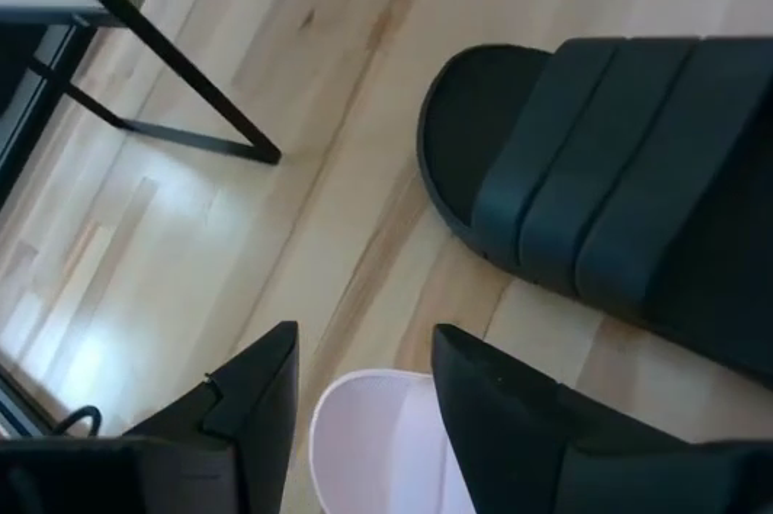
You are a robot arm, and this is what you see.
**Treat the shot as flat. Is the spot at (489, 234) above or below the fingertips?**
Above

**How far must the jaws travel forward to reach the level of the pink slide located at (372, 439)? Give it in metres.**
Approximately 0.091 meters

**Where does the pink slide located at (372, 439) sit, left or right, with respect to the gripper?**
Right

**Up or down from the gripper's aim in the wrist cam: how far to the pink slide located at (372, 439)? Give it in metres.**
Down by 0.107 meters

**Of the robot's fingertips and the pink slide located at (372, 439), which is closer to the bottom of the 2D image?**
The pink slide located at (372, 439)

